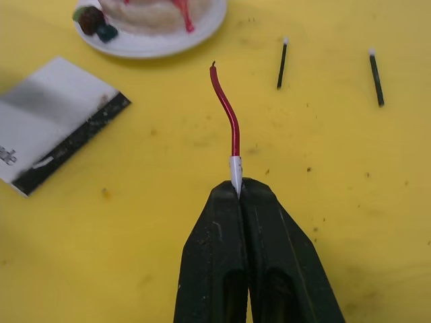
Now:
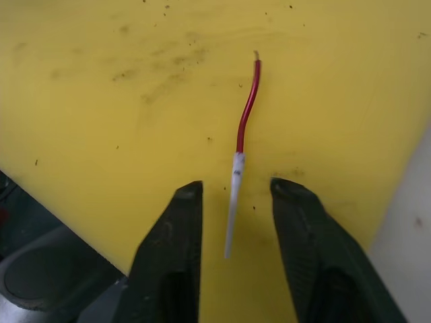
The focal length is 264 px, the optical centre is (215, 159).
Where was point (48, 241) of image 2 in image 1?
out of view
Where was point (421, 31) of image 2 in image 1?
out of view
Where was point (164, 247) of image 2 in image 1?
on the gripper
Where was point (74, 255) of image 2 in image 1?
out of view
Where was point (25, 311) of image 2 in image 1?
out of view
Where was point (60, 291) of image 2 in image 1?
out of view
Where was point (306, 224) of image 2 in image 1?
on the gripper
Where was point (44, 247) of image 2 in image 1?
out of view
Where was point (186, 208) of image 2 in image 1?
on the gripper
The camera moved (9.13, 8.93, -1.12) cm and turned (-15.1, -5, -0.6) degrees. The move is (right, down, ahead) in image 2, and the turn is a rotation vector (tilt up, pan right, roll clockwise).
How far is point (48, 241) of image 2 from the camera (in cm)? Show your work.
Match in image 1: out of view, so can't triangulate
Estimated depth ≈ 27.7 cm
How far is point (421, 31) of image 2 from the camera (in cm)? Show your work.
Match in image 1: out of view, so can't triangulate
Estimated depth ≈ 12.6 cm
